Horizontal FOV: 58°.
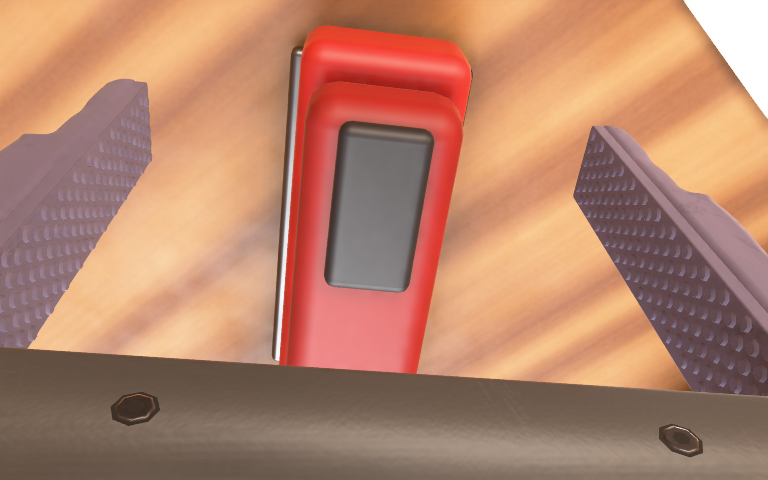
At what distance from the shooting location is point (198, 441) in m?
0.068

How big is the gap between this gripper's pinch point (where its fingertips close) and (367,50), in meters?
0.044

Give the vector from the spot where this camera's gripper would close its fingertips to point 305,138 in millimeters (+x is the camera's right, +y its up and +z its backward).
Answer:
(-22, 4, -17)

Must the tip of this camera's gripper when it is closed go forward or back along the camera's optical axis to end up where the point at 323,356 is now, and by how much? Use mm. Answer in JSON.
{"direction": "forward", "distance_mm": 52}

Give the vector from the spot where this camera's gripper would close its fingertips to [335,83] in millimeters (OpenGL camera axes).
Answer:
(-12, 22, -20)

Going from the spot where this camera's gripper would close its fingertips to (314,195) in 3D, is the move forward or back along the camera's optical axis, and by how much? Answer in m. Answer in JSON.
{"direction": "forward", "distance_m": 0.021}

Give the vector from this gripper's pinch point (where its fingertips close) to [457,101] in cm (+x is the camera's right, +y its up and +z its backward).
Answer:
(2.9, 1.9, -3.4)

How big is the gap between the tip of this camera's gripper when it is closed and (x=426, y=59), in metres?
0.047

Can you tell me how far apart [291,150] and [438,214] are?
0.076m

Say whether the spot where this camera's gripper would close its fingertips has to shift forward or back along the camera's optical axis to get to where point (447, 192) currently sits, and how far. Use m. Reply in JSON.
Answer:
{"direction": "forward", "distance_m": 0.024}

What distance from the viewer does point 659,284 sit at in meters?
0.155

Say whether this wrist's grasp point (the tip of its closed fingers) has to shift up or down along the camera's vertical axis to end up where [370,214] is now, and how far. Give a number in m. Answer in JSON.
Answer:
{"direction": "down", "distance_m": 0.021}

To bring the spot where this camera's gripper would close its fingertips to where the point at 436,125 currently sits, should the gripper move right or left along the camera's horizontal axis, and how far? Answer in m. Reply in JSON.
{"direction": "right", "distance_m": 0.020}

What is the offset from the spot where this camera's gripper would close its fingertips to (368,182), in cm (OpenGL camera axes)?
(-0.1, -1.1, -1.1)

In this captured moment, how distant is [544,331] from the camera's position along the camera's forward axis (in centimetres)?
33.5

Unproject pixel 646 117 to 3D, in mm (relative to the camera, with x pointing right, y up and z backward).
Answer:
(107, 50, -283)

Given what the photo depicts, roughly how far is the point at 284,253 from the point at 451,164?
104 millimetres

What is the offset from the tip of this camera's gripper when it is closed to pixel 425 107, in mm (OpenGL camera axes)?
(17, 13, -13)

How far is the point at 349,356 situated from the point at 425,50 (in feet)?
0.373

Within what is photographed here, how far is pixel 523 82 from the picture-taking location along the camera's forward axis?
274mm
